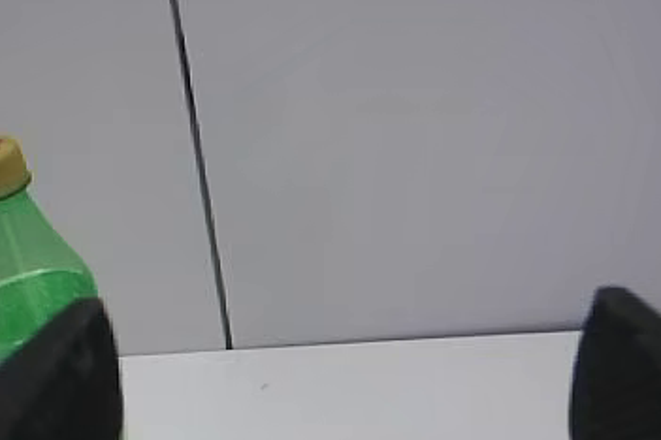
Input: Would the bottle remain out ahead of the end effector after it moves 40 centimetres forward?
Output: No.
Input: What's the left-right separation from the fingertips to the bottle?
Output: Left: 12.3 centimetres.
